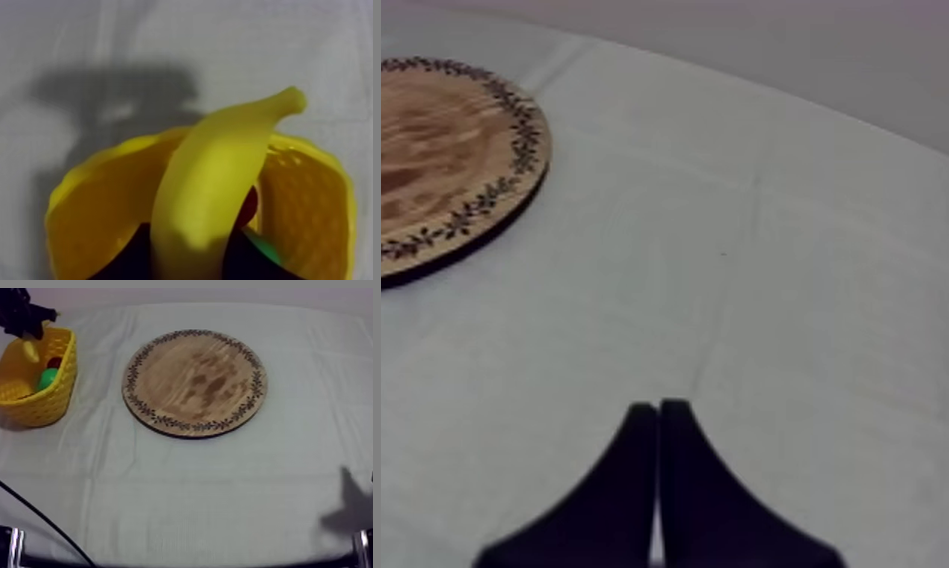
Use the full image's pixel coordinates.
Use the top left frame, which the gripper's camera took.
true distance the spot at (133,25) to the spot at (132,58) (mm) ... 38
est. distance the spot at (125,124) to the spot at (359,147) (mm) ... 240
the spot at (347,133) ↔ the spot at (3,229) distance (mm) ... 402
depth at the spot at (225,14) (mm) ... 277
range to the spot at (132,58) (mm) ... 283
